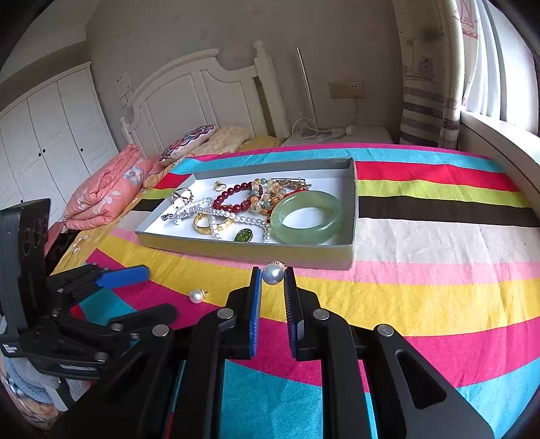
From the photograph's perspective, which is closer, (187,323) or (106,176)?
(187,323)

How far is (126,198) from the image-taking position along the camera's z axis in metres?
0.940

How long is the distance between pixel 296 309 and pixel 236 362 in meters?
0.086

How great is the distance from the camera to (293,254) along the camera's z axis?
0.169m

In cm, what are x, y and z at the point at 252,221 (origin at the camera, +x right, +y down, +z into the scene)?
(-2.2, -0.2, 24.3)

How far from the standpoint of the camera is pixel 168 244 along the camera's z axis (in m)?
0.233

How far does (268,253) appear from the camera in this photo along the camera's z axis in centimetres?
17.8

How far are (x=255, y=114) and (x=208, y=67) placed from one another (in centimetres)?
42.6

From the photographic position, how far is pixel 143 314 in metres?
0.112

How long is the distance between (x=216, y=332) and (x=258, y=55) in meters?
1.137

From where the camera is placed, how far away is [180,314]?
0.169 m

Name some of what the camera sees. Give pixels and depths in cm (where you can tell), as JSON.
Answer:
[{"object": "red bead bracelet", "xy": [233, 200]}, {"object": "grey tray", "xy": [250, 252], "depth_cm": 18.5}, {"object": "white wardrobe", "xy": [44, 135]}, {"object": "pearl earring", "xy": [273, 274], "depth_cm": 11.4}, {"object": "white headboard", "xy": [203, 98], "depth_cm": 105.8}, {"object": "pearl necklace", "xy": [236, 218]}]

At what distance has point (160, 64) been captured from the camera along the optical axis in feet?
3.233

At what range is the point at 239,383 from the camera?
111 mm

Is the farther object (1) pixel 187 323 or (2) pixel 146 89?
(2) pixel 146 89

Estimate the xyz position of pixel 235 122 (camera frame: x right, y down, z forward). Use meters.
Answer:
(-0.215, -0.593, 1.105)

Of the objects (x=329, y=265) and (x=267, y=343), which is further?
(x=329, y=265)

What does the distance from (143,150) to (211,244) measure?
1.866 metres
